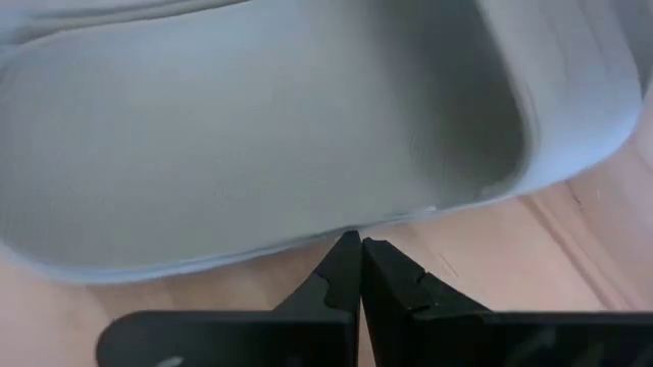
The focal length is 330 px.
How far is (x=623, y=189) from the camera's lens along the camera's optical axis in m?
0.160

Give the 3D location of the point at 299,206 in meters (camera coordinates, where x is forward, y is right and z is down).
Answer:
(0.112, -0.010, 0.007)

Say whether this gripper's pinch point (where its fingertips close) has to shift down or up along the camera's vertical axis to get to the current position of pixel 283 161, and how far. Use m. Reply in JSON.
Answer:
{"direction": "up", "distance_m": 0.027}

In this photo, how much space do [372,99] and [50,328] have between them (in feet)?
0.431

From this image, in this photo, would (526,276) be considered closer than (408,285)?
No

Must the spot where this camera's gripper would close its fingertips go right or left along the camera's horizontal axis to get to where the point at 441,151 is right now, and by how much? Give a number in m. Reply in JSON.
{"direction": "right", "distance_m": 0.031}

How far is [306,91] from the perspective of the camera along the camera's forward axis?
0.395 ft

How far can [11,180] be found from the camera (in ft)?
0.313

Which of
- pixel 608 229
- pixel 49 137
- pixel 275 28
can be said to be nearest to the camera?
pixel 49 137

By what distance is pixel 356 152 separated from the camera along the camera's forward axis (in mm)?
119

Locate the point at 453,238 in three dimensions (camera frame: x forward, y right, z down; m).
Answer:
(0.136, 0.052, 0.022)

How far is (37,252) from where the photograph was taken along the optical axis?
95mm

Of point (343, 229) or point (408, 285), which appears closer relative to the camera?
point (408, 285)

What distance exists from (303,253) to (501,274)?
84mm

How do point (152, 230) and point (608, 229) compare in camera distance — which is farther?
point (608, 229)

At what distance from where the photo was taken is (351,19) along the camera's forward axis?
0.416 ft

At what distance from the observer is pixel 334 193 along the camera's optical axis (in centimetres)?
11.5

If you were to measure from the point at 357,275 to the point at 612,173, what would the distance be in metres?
0.162

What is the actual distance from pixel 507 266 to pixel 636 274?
0.218 ft

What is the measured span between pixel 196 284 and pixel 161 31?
8.6 centimetres

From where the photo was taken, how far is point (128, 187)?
10.3cm

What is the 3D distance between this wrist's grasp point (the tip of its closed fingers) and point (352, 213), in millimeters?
11

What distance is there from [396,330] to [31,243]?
0.344ft

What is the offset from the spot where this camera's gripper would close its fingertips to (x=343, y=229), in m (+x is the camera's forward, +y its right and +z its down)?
(0.005, -0.005, -0.003)

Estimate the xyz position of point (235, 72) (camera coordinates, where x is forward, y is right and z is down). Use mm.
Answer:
(116, -33, -40)

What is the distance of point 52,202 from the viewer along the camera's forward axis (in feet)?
0.320

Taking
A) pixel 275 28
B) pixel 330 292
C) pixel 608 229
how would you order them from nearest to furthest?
pixel 330 292
pixel 275 28
pixel 608 229
